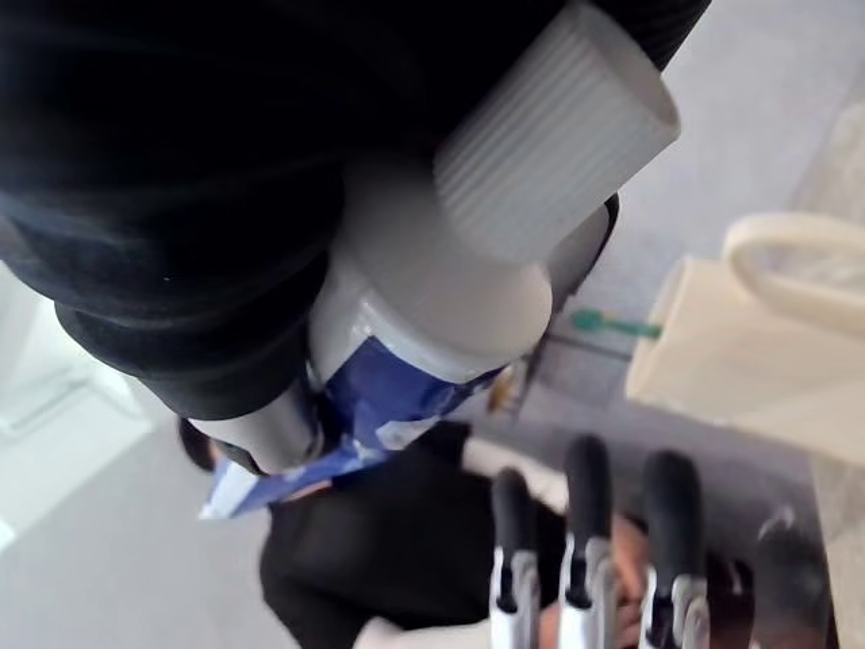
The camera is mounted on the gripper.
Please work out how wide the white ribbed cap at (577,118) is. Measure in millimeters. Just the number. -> 23
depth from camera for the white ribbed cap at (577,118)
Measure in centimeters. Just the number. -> 5.5
